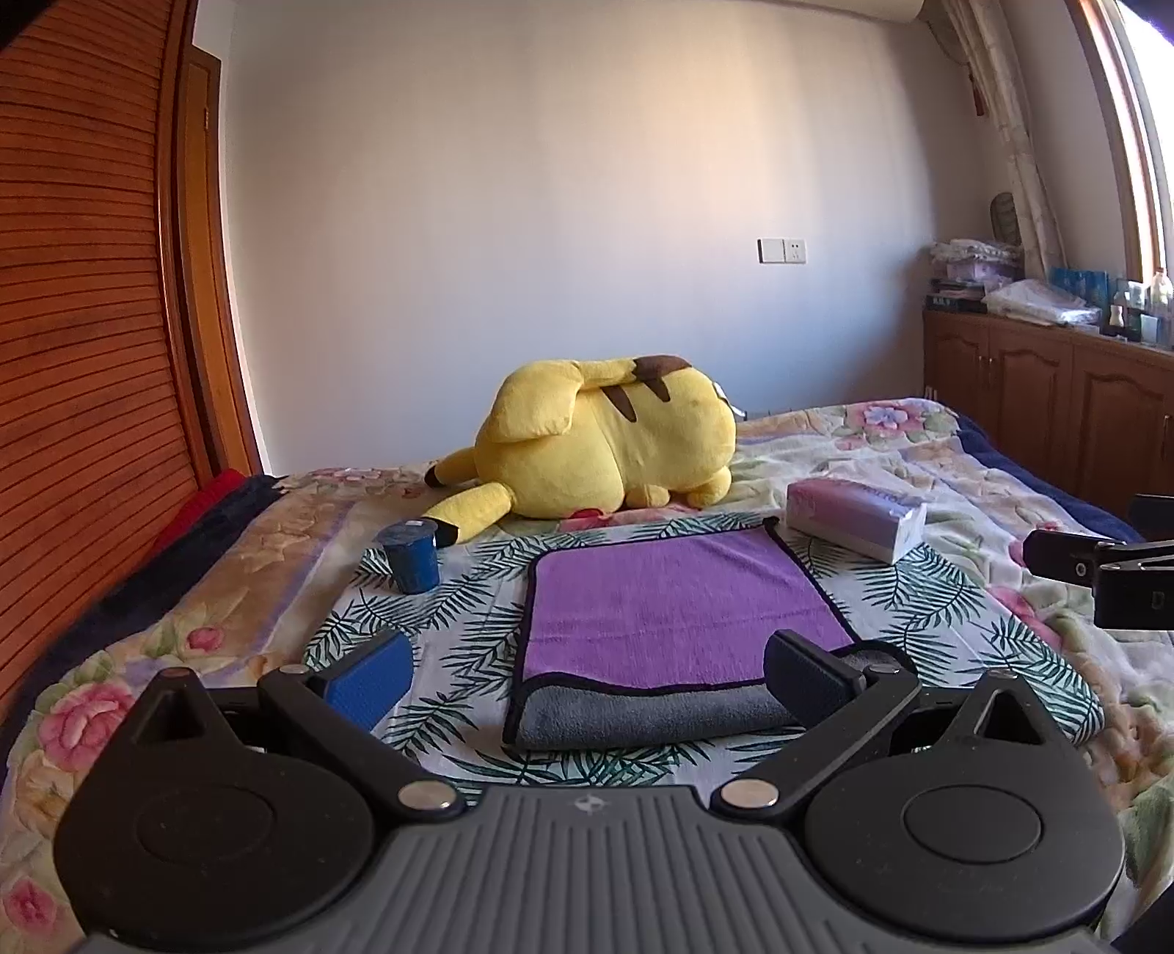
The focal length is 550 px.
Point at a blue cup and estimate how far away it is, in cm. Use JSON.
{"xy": [409, 544], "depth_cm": 53.8}
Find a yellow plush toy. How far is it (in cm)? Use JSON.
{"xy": [572, 435], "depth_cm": 73.1}
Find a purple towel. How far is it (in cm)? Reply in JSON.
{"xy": [642, 641], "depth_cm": 44.6}
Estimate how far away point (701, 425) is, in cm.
74.6
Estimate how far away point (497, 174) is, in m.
1.465
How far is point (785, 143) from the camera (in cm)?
144.7
